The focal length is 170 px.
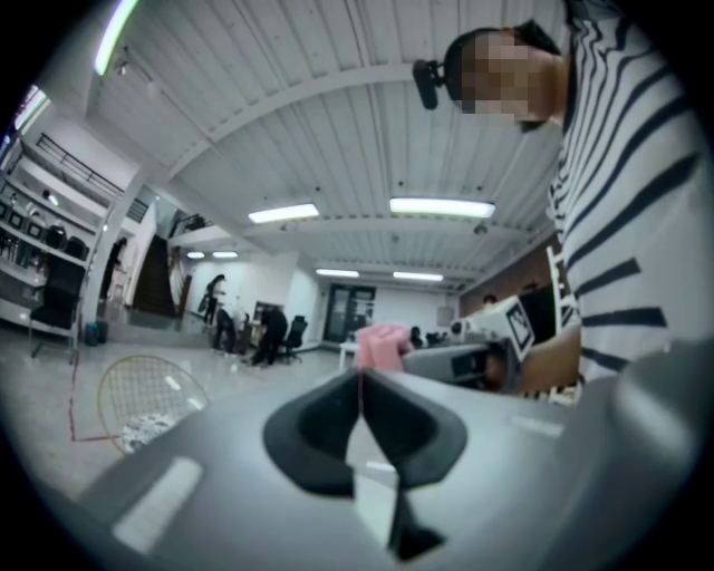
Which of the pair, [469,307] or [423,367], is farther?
[469,307]

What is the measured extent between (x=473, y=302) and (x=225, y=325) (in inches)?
230.59

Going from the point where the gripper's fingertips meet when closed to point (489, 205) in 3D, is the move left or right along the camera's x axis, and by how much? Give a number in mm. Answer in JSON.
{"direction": "right", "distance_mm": 1445}

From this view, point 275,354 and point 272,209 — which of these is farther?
point 275,354

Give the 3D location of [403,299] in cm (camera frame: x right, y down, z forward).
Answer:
(122.2, 38.0, 451.9)

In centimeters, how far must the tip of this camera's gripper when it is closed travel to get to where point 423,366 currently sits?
5.7

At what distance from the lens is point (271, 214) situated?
87.41 inches

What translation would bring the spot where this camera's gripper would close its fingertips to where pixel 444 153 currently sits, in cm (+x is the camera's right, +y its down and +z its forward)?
(89.6, -145.4, 127.5)

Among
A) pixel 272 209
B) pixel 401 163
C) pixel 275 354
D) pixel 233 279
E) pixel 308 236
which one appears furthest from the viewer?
pixel 233 279

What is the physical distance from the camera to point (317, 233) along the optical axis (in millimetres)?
3405

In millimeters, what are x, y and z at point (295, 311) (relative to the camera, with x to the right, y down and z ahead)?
(-1632, 669, 4116)

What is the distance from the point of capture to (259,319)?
3775 mm

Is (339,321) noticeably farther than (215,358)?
Yes

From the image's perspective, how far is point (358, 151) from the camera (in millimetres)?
1557

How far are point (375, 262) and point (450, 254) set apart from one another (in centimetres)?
191.4

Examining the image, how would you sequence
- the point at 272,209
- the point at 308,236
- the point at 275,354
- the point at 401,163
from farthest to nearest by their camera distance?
the point at 308,236 → the point at 275,354 → the point at 272,209 → the point at 401,163

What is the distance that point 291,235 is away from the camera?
141.46 inches

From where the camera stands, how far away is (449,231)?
2.442 meters

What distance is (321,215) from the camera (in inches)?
111.76

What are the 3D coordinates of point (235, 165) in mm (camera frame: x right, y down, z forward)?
(-1704, -1671, 1721)

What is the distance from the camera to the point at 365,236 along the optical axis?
3325 mm

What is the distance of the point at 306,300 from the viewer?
4530mm

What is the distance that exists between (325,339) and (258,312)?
6.357 ft

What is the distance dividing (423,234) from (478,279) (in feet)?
7.454

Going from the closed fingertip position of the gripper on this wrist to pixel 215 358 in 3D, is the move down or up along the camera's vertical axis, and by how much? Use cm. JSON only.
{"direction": "down", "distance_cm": 127.0}

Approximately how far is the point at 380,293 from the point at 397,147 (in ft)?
11.731

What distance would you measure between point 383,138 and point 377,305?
12.324 ft
